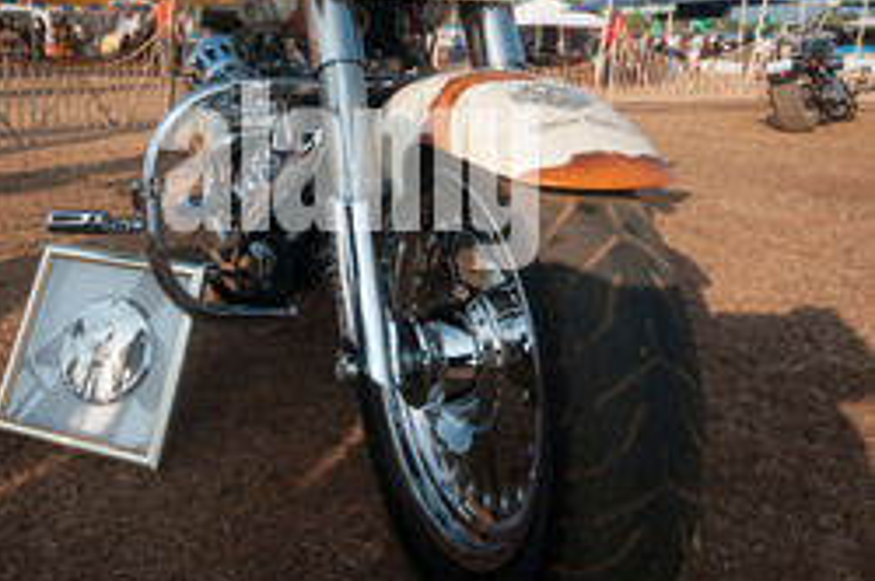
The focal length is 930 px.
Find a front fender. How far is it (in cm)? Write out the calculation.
Pixel: (526, 131)
Edges: (390, 99), (666, 166)
Apparent size = √((666 - 390)² + (166 - 99)²) = 284 px
Physical size ≈ 30.8 cm
Depth = focal length × physical size / apparent size = 930 × 30.8 / 284 = 100.9 cm
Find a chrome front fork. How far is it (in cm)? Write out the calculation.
Pixel: (365, 166)
Edges: (351, 376), (355, 1)
Apparent size = √((355 - 351)² + (376 - 1)²) = 375 px
Physical size ≈ 47.9 cm
Depth = focal length × physical size / apparent size = 930 × 47.9 / 375 = 118.8 cm
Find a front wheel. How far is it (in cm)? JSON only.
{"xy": [540, 421], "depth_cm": 97.2}
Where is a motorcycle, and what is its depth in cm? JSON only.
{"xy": [425, 180], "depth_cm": 120.4}
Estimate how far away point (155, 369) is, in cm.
153.7
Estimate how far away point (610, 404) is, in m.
0.914
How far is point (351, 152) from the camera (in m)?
1.193
